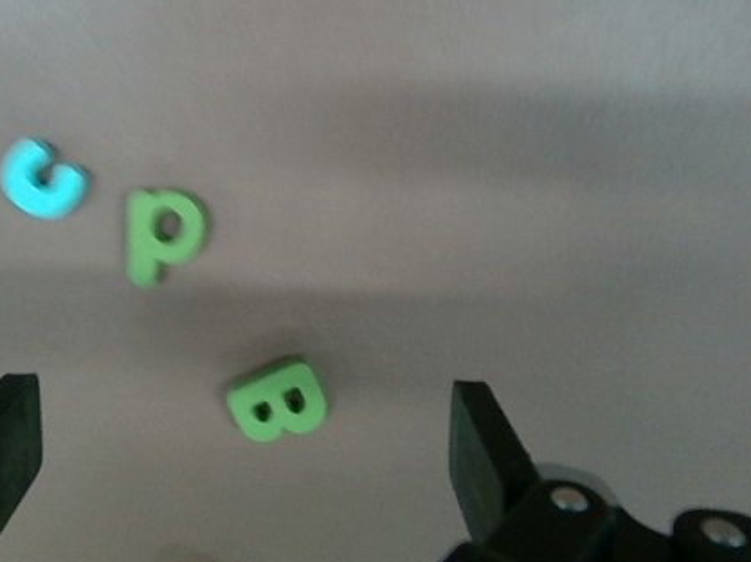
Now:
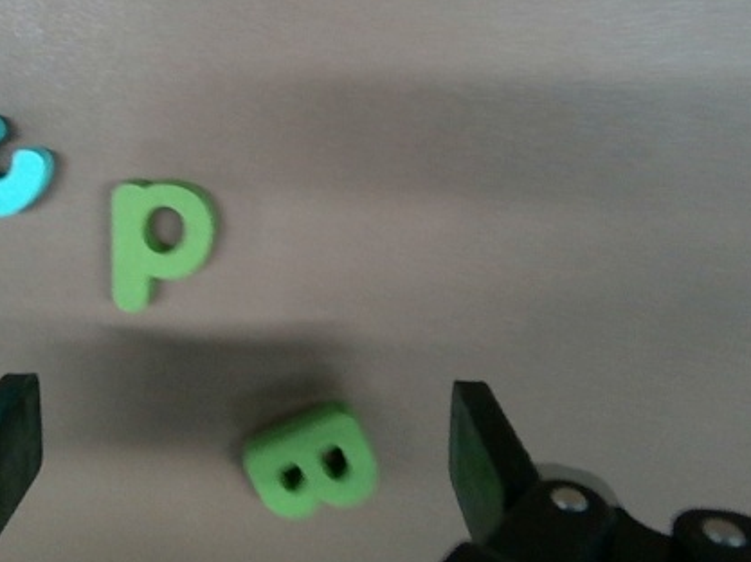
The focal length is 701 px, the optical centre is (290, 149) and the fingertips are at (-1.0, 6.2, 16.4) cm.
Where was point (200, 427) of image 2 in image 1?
[193, 374]
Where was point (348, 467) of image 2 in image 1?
[305, 403]
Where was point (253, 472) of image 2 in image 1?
[233, 407]
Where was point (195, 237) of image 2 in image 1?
[190, 231]
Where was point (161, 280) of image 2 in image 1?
[165, 263]
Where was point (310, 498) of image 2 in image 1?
[276, 426]
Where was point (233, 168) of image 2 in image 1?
[220, 178]
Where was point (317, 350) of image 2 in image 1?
[284, 315]
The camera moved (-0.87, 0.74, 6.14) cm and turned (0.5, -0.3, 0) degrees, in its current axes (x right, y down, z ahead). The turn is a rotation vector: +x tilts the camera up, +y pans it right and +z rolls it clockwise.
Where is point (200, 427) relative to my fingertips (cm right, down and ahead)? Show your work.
Same point in image 1: (193, 374)
Lens distortion: small
Without the rotation = (193, 374) rotated by (-0.5, 0.3, 0) degrees = (196, 381)
Disparity in y = 381 − 427 = -46 px
Pixels from centre = 381 − 149 = 232 px
Depth = (focal length × move down − pixels from centre × move ahead) / disparity = (701 × 0.74 − 232 × 6.14) / (-46) = (518.74 − 1424.48) / (-46) = -905.74 / (-46) = 19.7 cm
Right of the camera = (x − centre x) × depth / focal length = (200 − 290) × 19.7 / 701 = -2.5 cm
Down from the camera = (y − centre y) × depth / focal length = (427 − 149) × 19.7 / 701 = 7.8 cm
From the fingertips = (right, down, depth) − fingertips = (-2.5, 7.8, 19.7) − (-1.0, 6.2, 16.4) = (-1.5, 1.6, 3.3) cm
Would closing now pinch that exact spot? no
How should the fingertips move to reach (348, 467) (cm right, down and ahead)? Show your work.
Same point in image 1: (305, 403)
Lens distortion: small
Without the rotation = (305, 403) rotated by (-0.5, 0.3, 0) degrees = (309, 410)
Disparity in y = 410 − 467 = -57 px
Pixels from centre = 410 − 149 = 261 px
Depth = (focal length × move down − pixels from centre × move ahead) / disparity = (701 × 0.74 − 261 × 6.14) / (-57) = (518.74 − 1602.54) / (-57) = -1083.8 / (-57) = 19.0 cm
Right of the camera = (x − centre x) × depth / focal length = (348 − 290) × 19.0 / 701 = 1.6 cm
Down from the camera = (y − centre y) × depth / focal length = (467 − 149) × 19.0 / 701 = 8.6 cm
From the fingertips = (right, down, depth) − fingertips = (1.6, 8.6, 19.0) − (-1.0, 6.2, 16.4) = (2.6, 2.4, 2.6) cm
Would closing now pinch that exact spot? no
